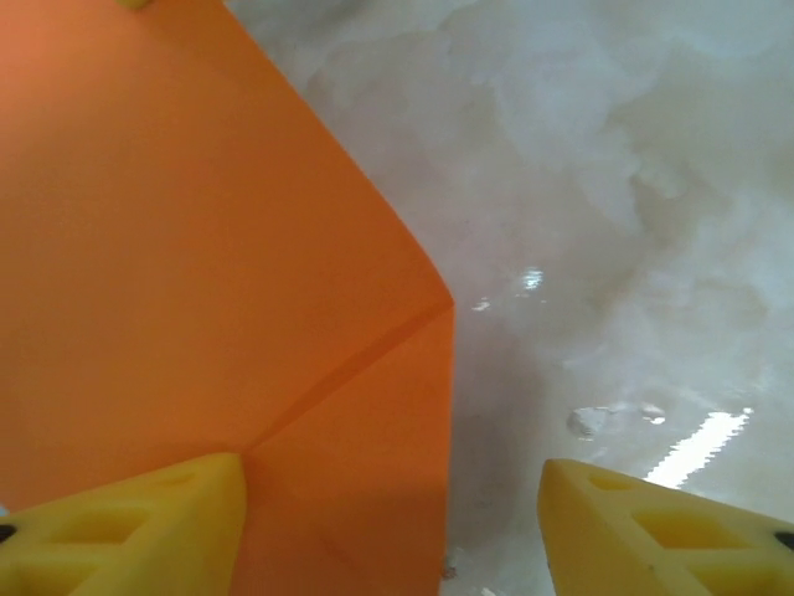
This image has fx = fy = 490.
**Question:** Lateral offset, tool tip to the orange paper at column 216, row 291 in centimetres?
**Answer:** 3.5 centimetres to the left

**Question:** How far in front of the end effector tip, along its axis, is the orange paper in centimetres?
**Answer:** 1.8 centimetres

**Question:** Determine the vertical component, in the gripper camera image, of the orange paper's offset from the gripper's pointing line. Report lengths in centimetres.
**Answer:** 3.2 centimetres up

